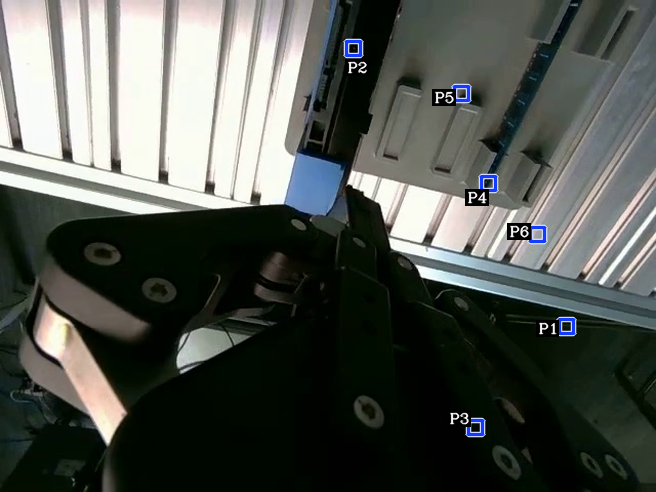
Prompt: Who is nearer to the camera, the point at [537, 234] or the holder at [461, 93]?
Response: the holder at [461, 93]

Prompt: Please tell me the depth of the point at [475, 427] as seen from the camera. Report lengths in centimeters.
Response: 7.0 centimetres

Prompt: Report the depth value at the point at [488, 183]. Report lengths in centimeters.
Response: 30.3 centimetres

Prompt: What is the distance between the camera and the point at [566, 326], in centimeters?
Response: 125.2 centimetres

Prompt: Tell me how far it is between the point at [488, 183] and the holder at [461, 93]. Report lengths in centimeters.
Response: 6.9 centimetres

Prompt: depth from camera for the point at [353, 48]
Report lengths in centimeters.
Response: 14.7 centimetres

